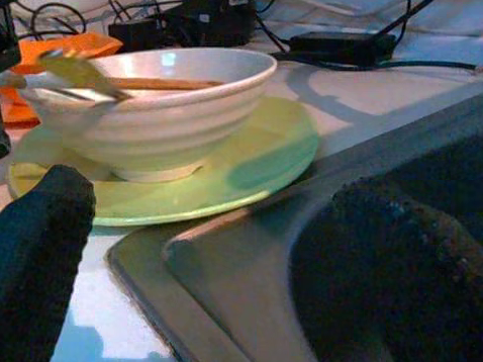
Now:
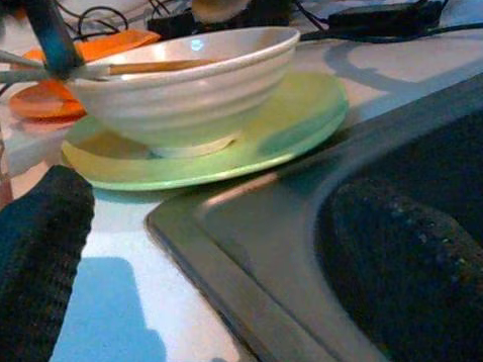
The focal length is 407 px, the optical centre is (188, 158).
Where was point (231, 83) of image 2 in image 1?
[209, 114]
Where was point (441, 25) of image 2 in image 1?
[395, 59]
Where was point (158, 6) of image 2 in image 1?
[120, 11]
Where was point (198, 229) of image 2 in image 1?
[166, 270]
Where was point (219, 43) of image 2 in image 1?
[192, 62]
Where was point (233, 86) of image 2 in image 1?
[211, 117]
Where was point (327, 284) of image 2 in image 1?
[306, 341]
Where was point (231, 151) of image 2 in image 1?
[199, 179]
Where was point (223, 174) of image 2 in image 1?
[193, 213]
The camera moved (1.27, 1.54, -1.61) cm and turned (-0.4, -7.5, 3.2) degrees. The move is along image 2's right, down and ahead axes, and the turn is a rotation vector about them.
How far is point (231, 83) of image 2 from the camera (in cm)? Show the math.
Match in image 1: (209, 114)
Lens distortion: small
Without the rotation = (209, 114) rotated by (0.4, 7.5, -3.2) degrees = (260, 108)
Shift in x = 260 - 231 = 29 px
Pixels from centre = 260 - 188 = 72 px
Depth = (focal length * move right - pixels from centre * move ahead) / shift = (407 * 1.27 - 72 * (-1.61)) / 29 = (516.89 - (-115.92)) / 29 = 632.81 / 29 = 21.8 cm
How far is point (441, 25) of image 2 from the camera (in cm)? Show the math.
Match in image 1: (395, 59)
Lens distortion: small
Without the rotation = (395, 59) rotated by (0.4, 7.5, -3.2) degrees = (461, 34)
Shift in x = 461 - 441 = 20 px
Pixels from centre = 461 - 188 = 273 px
Depth = (focal length * move right - pixels from centre * move ahead) / shift = (407 * 1.27 - 273 * (-1.61)) / 20 = (516.89 - (-439.53)) / 20 = 956.42 / 20 = 47.8 cm
